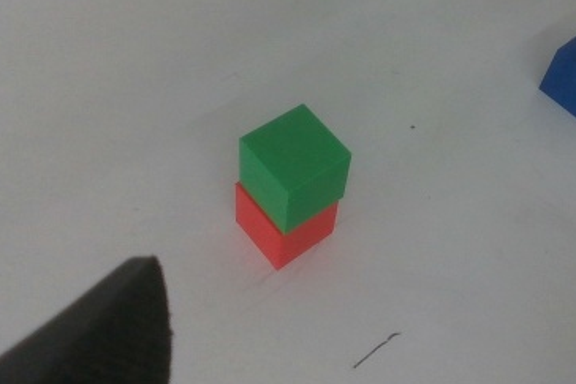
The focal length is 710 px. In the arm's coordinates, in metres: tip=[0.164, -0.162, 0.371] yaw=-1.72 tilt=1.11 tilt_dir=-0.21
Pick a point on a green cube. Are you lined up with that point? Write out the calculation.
Green cube: at (293, 155)
Where the gripper would land if lowered vertically: below the image
Error right in the image ≈ -0.025 m
Error up in the image ≈ 0.219 m
Image right, in the arm's axes = (cos(yaw), sin(yaw)) = (cos(-1.72), sin(-1.72)) = (-0.149, -0.989)
Image up, in the arm's axes = (-sin(yaw), cos(yaw)) = (0.989, -0.149)
Move = error right × image right + error up × image up = -0.025 × (-0.149, -0.989) + 0.219 × (0.989, -0.149) = (0.220, -0.008) m
New position = tip + move = (0.164, -0.162) + (0.220, -0.008) = (0.384, -0.170) m
Distance to move = √(0.220² + (-0.008)²) = 0.220 m
Lined up (within 0.02 m)? 0.220 ≥ 0.02, so no
